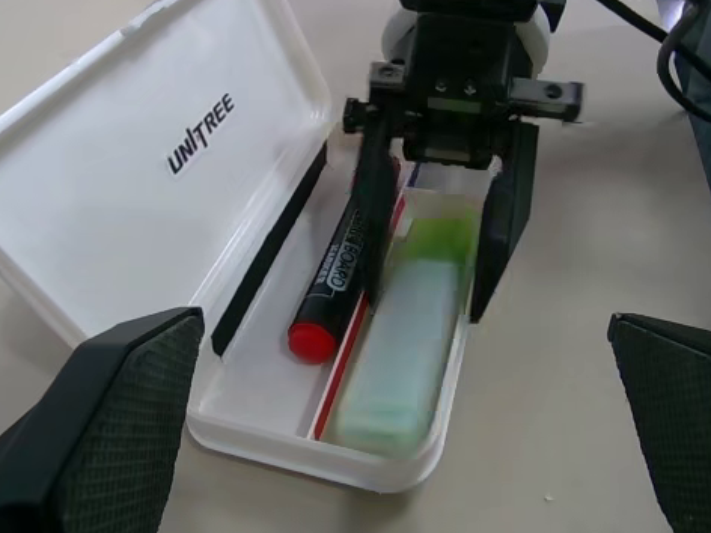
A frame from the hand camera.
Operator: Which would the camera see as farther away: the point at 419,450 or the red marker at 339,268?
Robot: The farther one is the red marker at 339,268.
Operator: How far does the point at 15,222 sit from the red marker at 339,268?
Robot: Straight line: 11.0 centimetres.
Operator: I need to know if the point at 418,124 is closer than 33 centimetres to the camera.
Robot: Yes
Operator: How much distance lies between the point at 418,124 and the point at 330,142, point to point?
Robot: Straight line: 11.3 centimetres.
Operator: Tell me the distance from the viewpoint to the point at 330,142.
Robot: The camera is 32.9 centimetres from the point at 330,142.
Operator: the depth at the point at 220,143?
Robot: Around 24.3 centimetres.
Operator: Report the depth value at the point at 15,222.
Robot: Its depth is about 16.6 centimetres.
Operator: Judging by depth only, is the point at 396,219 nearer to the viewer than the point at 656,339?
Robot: No
